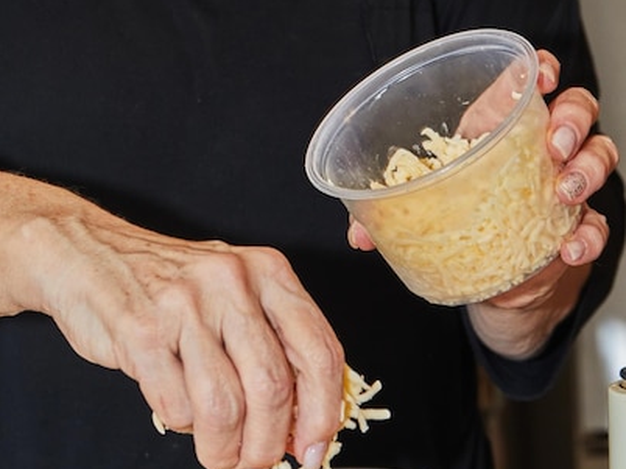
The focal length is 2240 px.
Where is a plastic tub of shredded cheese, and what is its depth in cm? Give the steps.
Pixel: (449, 167)
Edge pixels: (411, 52), (492, 295)
Apparent size = sqrt((492 - 411)^2 + (295 - 52)^2) = 256 px
Actual size ≈ 11.3 cm
Depth = focal length * actual size / apparent size = 2240 * 11.3 / 256 = 98.9 cm
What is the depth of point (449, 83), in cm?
106.3
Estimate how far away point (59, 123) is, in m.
1.208
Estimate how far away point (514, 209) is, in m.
0.961
